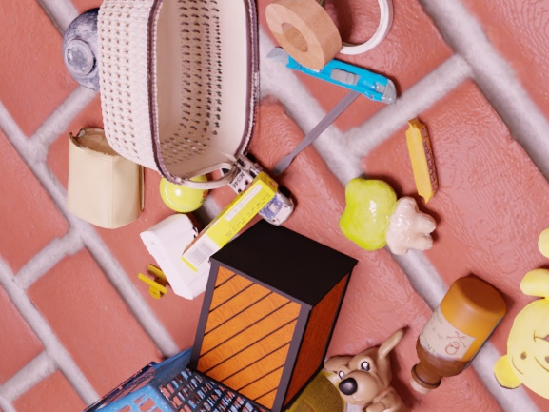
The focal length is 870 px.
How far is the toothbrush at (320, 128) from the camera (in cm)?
106.4
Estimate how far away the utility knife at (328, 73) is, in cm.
102.5
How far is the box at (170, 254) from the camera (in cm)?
118.7
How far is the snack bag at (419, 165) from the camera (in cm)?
100.2
